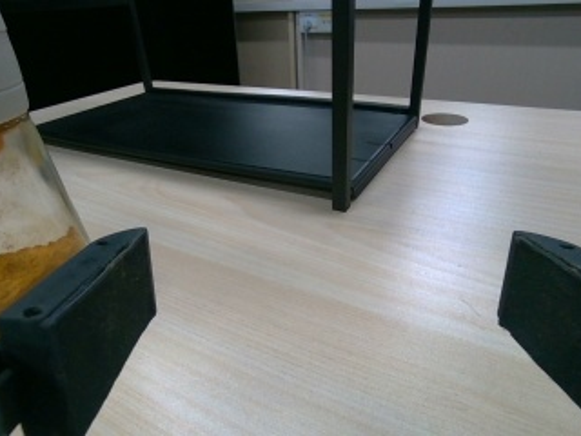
Is the surface at x=483, y=95 further back in the scene than the surface at x=400, y=338? Reply YES or NO.
Answer:
YES.
Judging from the image, how far is the surface at x=187, y=286 from the surface at x=31, y=391? No need to be exact. Use a full sentence.
Answer:
Going straight from the surface at x=187, y=286 to the surface at x=31, y=391 covers 166 mm.
What's the camera's distance to the surface at x=187, y=286? No need to be exact. Use a full sentence.
Answer:
The surface at x=187, y=286 is at a depth of 225 mm.
What's the camera depth reading for the surface at x=93, y=195? No need to be exact. Use a full sentence.
Answer:
Seen from the camera, the surface at x=93, y=195 lies at a depth of 335 mm.
